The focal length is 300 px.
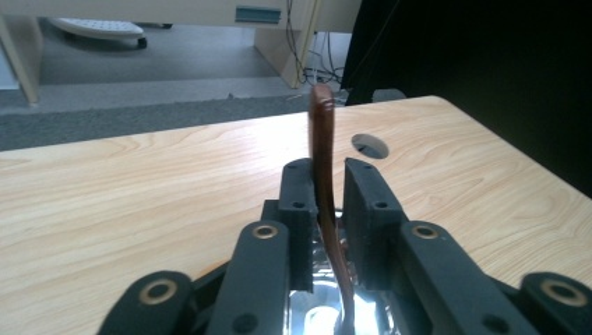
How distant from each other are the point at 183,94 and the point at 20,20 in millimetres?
637

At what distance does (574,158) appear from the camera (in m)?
0.965

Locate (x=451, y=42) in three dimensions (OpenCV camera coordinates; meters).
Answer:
(0.654, -0.528, 1.273)

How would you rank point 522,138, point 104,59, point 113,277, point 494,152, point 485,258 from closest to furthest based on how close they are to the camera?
point 113,277 < point 485,258 < point 494,152 < point 522,138 < point 104,59

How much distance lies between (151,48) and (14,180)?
1651 mm

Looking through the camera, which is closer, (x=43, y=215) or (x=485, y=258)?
(x=43, y=215)

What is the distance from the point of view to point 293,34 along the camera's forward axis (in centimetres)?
149.8

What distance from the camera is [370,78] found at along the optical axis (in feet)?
4.634

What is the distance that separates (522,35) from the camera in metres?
1.041

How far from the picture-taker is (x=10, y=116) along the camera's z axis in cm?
106.4

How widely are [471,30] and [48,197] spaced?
4.673 ft

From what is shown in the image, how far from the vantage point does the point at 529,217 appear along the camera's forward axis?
344mm

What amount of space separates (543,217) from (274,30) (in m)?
1.638

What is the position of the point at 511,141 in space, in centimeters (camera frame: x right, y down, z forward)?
(80.1, -9.5, 112.1)

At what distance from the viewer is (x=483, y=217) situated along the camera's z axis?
0.326 meters

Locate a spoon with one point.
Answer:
(321, 168)

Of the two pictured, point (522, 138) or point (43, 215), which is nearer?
point (43, 215)

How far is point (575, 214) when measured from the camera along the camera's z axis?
36.9 centimetres
